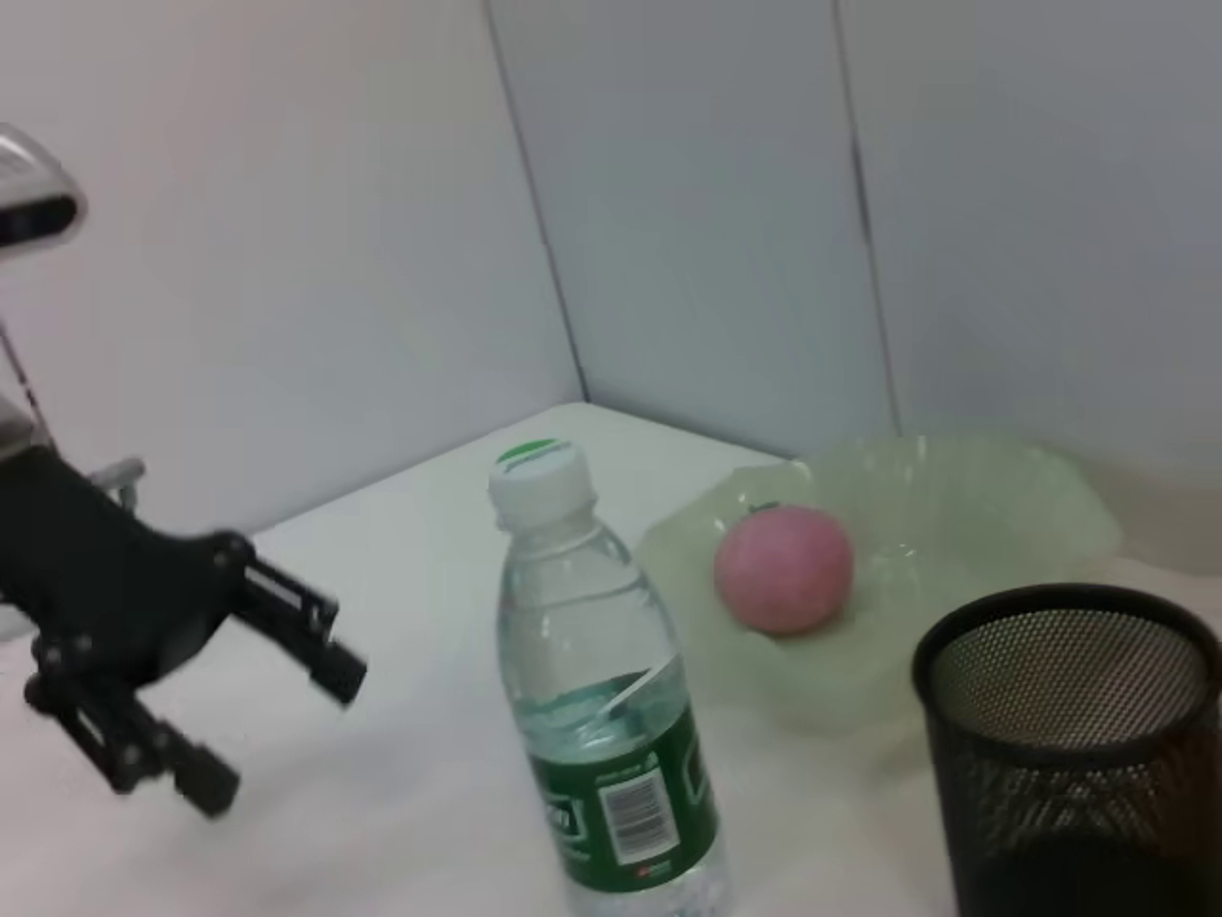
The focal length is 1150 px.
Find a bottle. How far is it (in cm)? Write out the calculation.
Position in the image: (592, 667)
Edges: (511, 706), (682, 666)
Span in the image = sqrt((682 - 511)^2 + (706 - 666)^2) = 176 px
Actual span ≈ 5.7 cm
Depth = focal length * actual span / span in the image = 1150 * 5.7 / 176 = 37.2 cm
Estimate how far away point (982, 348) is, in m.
0.59
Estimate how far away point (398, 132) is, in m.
0.89
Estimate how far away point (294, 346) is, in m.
0.88
